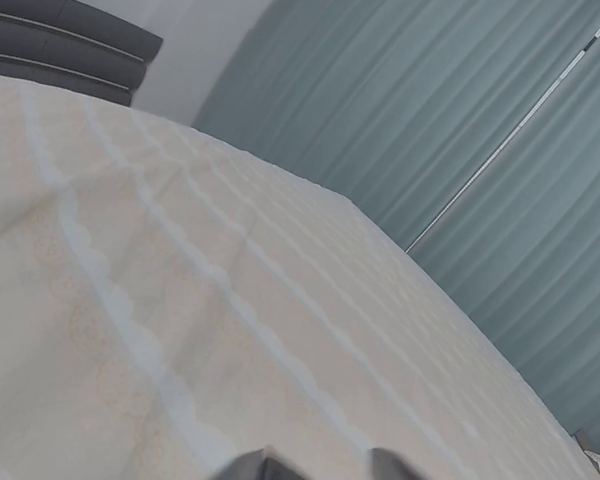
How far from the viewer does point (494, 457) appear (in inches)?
8.46

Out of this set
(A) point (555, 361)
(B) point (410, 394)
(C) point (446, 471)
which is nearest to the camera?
(C) point (446, 471)

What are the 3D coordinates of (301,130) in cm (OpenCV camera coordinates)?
(0.7, -60.2, 159.4)

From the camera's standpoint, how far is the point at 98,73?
133.9 cm

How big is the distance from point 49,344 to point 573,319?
159.1 centimetres

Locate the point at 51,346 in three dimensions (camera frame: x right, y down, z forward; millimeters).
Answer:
(-97, 35, 87)

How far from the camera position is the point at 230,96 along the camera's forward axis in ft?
6.078

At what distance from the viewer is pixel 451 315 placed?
2.233 feet

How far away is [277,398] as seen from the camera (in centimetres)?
13.6

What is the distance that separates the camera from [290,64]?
1.642 meters

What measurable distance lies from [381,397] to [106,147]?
0.329 metres

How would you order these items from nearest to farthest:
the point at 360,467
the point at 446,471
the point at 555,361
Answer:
1. the point at 360,467
2. the point at 446,471
3. the point at 555,361

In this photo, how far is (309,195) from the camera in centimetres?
69.5

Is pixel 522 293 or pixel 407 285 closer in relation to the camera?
pixel 407 285

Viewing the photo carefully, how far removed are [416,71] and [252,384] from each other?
159.0cm

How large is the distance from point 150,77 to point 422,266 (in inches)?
73.53

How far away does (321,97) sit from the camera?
154.3 cm

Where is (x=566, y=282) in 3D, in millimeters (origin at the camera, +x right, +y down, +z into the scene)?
(1159, 122, 974)

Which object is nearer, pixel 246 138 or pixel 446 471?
pixel 446 471

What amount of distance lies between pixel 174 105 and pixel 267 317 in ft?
6.888

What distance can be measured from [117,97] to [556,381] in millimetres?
2743

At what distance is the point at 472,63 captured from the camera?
46.32 inches

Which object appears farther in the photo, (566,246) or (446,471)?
(566,246)
